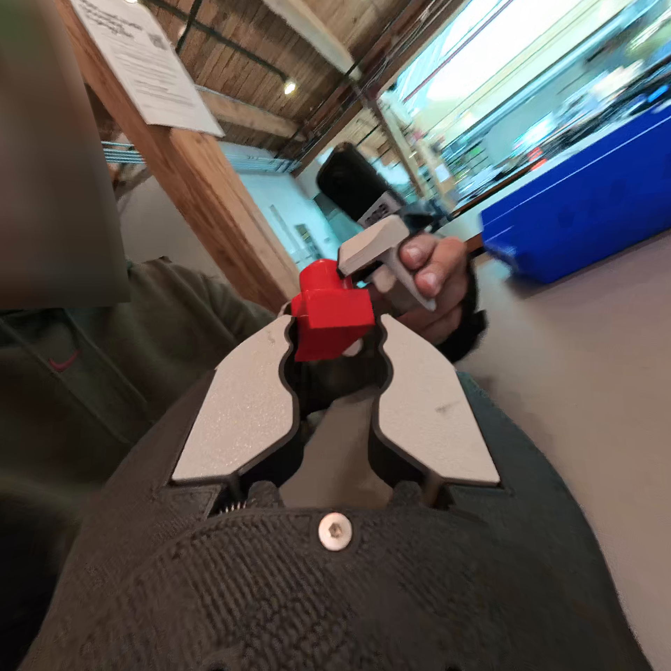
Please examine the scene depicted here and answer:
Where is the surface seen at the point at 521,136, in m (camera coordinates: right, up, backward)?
(3.104, 3.320, -4.704)

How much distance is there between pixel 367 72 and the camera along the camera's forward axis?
428.4cm

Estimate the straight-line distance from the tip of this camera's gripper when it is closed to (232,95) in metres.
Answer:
4.825

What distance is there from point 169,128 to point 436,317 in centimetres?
101.9

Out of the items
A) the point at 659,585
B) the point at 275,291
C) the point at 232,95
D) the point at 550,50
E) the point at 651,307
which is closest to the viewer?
the point at 659,585

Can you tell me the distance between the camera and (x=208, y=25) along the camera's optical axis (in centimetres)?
268.6

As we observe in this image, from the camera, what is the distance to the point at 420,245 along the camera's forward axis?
0.565ft

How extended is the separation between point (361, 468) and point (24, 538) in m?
0.248

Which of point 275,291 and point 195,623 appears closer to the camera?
point 195,623

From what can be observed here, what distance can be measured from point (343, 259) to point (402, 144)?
18.712ft

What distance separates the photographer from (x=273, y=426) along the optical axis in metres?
0.074

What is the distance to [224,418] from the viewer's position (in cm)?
7.6

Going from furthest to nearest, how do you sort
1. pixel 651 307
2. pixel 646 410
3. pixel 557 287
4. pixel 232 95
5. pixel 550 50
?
pixel 550 50 → pixel 232 95 → pixel 557 287 → pixel 651 307 → pixel 646 410

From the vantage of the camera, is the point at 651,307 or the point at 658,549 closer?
the point at 658,549

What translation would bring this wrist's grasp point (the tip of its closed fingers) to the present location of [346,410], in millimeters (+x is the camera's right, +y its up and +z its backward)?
(14, -103, -212)

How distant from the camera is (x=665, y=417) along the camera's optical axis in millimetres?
143

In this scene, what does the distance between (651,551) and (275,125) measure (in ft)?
17.754

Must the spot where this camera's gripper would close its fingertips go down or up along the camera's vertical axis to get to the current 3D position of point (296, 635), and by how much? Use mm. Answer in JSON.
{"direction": "down", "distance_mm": 50}

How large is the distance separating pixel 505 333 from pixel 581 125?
5780 millimetres

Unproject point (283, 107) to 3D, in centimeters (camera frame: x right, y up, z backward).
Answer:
(-80.5, 350.9, -433.9)

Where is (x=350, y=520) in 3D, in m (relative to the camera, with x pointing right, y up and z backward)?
(0.003, -0.034, -0.052)

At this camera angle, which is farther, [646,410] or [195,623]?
[646,410]

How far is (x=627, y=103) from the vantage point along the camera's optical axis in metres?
3.403

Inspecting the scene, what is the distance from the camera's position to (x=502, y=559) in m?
0.047

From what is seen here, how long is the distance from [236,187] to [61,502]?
3.166 feet

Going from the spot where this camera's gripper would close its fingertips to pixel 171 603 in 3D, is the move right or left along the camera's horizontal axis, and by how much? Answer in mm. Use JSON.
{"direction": "left", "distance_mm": 25}

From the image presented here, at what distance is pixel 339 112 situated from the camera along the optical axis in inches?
182.76
